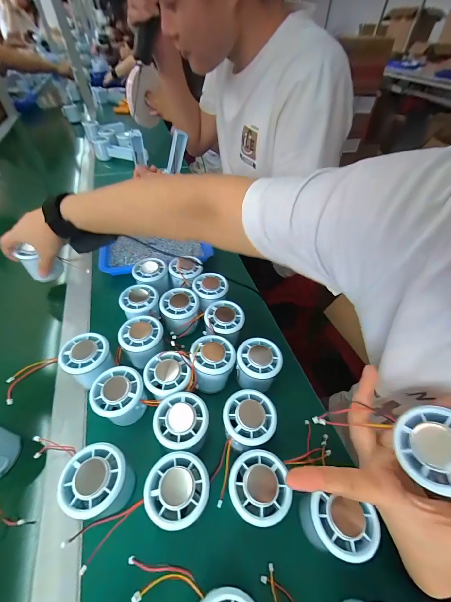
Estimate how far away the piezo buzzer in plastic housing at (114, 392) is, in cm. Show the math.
Opposite edges: (119, 366), (120, 426)
Actual span ≈ 7.3 cm
Apparent span = √((120 - 119)² + (426 - 366)²) = 60 px
Focal length ≈ 260 px
Depth = focal length · actual span / apparent span = 260 · 7.3 / 60 = 31.6 cm
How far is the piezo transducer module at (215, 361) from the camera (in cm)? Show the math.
Opposite edges: (210, 335), (210, 394)
Actual span ≈ 7.8 cm
Apparent span = 394 - 335 = 59 px
Depth = focal length · actual span / apparent span = 260 · 7.8 / 59 = 34.4 cm
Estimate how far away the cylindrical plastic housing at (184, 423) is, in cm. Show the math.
Opposite edges: (182, 391), (182, 450)
Actual span ≈ 6.8 cm
Apparent span = 450 - 391 = 59 px
Depth = focal length · actual span / apparent span = 260 · 6.8 / 59 = 30.0 cm
